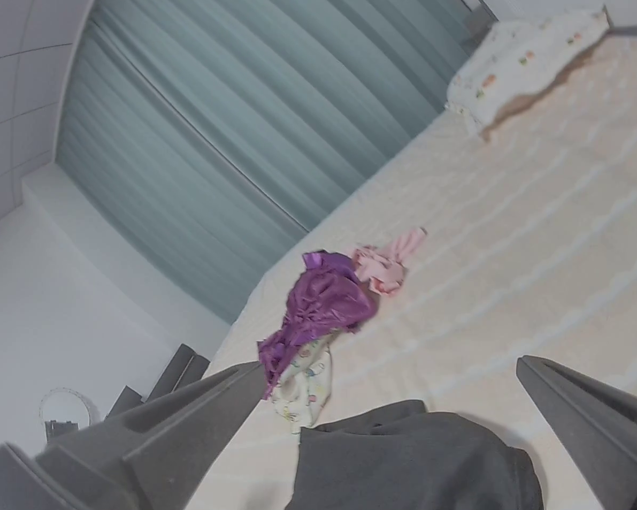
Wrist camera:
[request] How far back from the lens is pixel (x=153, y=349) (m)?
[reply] 2.68
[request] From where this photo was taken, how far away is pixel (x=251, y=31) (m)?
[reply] 1.33
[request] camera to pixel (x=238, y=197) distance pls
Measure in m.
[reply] 2.03
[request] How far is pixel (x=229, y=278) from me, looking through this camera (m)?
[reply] 2.56
